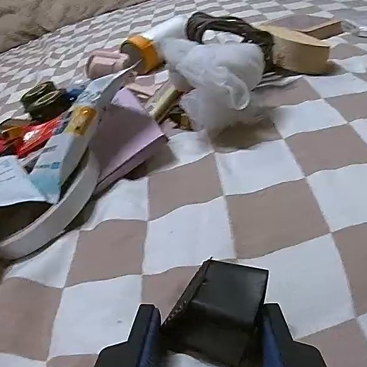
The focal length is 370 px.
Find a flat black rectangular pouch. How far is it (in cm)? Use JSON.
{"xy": [218, 310], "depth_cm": 10.6}
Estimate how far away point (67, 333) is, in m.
0.132
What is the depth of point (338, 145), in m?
0.180
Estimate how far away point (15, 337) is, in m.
0.133
